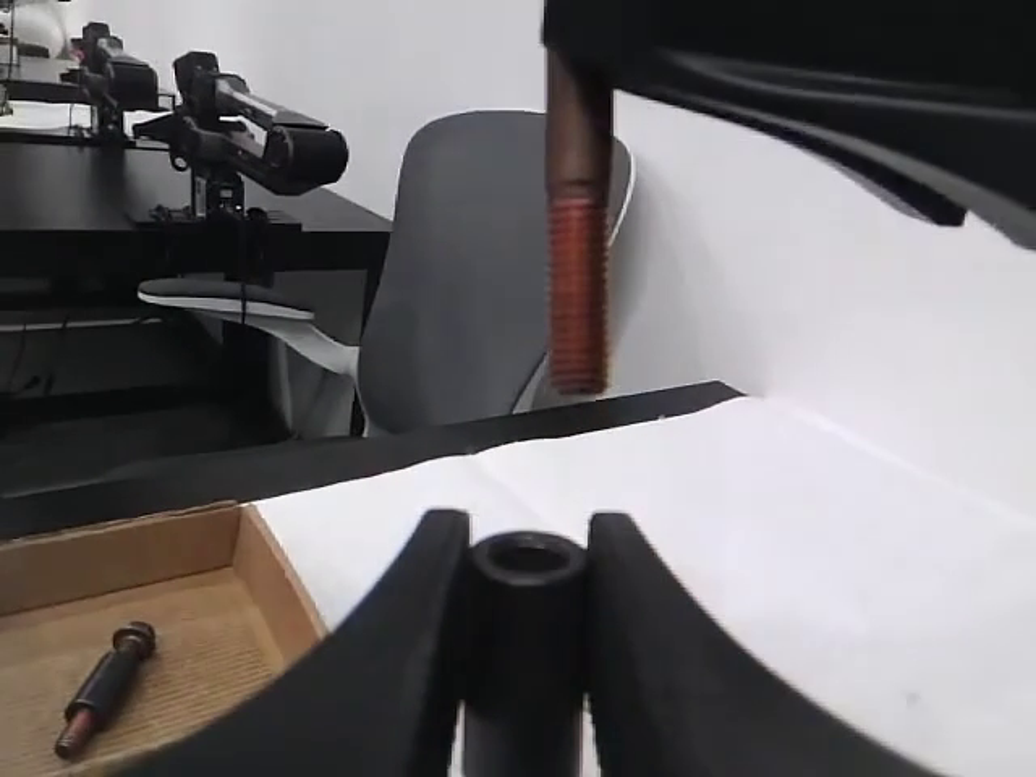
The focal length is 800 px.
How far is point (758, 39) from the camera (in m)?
0.10
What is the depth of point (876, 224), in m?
0.76
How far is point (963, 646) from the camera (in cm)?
50.3
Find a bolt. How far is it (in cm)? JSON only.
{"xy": [578, 243], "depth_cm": 11.0}
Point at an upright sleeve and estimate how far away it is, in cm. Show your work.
Location: (526, 649)
Edge pixels: (466, 653), (583, 656)
Apparent size = √((583 - 466)² + (656 - 653)²) = 117 px
Physical size ≈ 1.5 cm
Distance = focal length · physical size / apparent size = 800 · 1.5 / 117 = 10.3 cm
